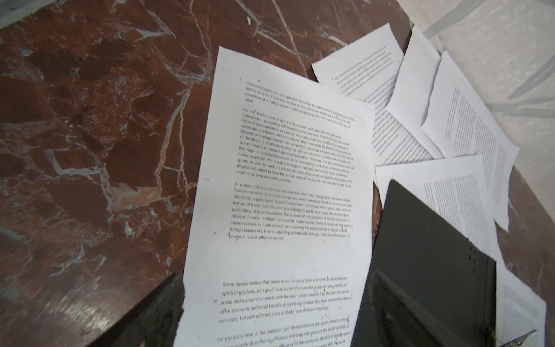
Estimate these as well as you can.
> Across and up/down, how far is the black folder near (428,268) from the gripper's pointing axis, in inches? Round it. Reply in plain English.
The alignment correction needed for the black folder near (428,268) in the gripper's own frame is 9 inches to the right and 6 inches down.
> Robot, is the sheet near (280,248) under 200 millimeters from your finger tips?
Yes
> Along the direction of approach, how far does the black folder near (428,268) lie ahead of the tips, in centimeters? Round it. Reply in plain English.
The approach depth from the fingertips to the black folder near (428,268) is about 13 centimeters.
